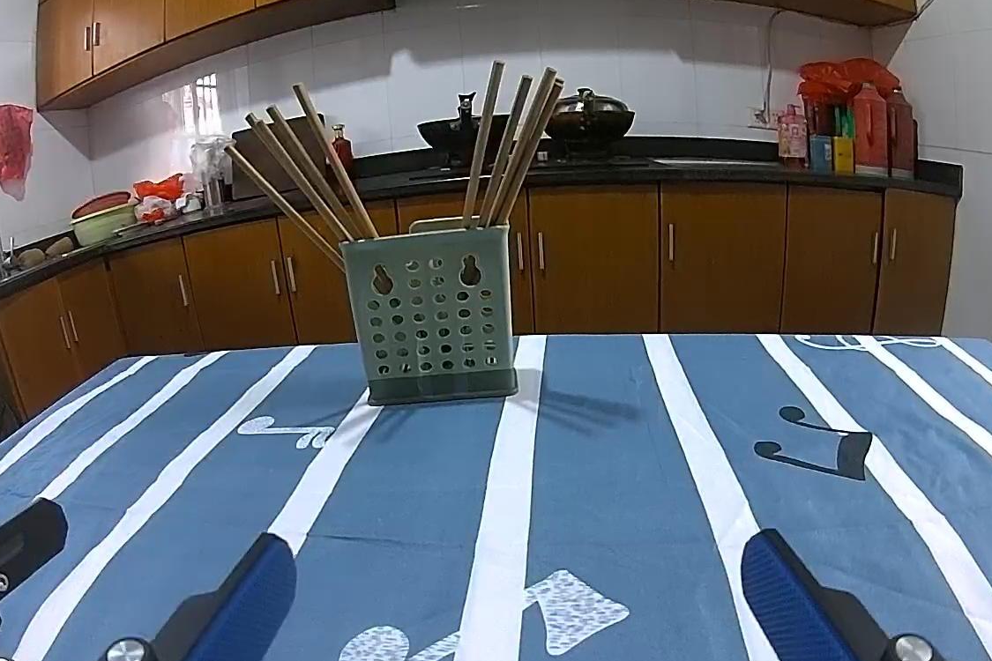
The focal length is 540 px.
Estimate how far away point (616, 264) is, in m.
1.53
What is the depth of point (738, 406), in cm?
41.4
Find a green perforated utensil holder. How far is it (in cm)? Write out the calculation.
Location: (431, 293)
Endpoints: (352, 316), (510, 304)
Apparent span = √((510 − 352)² + (316 − 304)²) = 158 px
Physical span ≈ 12.7 cm
Depth = focal length × physical span / apparent span = 540 × 12.7 / 158 = 43.4 cm
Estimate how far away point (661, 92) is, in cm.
179.9
